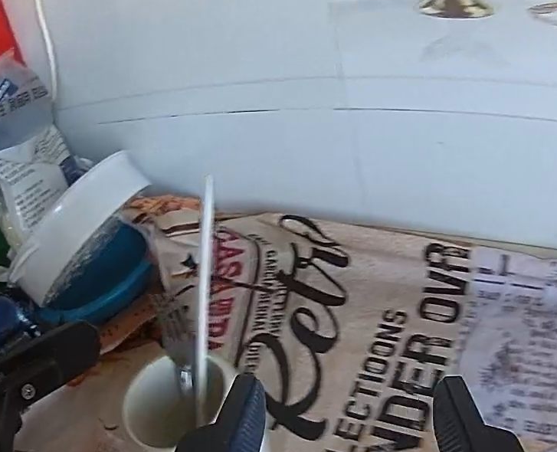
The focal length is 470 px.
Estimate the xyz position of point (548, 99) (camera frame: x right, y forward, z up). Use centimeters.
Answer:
(19.3, 29.8, 9.8)

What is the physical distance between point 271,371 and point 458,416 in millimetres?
328

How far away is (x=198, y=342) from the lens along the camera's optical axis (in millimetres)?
315

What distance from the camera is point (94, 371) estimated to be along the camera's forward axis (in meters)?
0.462

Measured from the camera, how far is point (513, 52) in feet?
0.954

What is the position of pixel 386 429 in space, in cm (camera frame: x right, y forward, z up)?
(8.0, 33.2, -15.5)

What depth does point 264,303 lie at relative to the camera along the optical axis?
1.551 feet

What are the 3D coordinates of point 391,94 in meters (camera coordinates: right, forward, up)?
(0.087, 0.361, 0.106)

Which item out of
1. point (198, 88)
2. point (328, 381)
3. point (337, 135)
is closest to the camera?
point (328, 381)

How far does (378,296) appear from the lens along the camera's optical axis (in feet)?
1.446

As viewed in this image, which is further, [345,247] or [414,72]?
[345,247]

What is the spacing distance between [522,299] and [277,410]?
241 millimetres

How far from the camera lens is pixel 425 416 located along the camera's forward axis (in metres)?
0.331

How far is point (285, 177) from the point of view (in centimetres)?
47.0

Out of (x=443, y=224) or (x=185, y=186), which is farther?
(x=185, y=186)

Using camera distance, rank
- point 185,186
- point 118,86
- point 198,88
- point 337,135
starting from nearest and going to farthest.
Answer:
1. point 337,135
2. point 198,88
3. point 118,86
4. point 185,186

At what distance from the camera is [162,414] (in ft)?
1.048

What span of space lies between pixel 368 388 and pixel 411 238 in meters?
0.135

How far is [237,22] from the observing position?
38.1cm

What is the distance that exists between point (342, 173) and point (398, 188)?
54 mm

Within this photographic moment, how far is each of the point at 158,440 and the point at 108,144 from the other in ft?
1.254

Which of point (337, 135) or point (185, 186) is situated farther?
point (185, 186)

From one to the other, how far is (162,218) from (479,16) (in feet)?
1.176
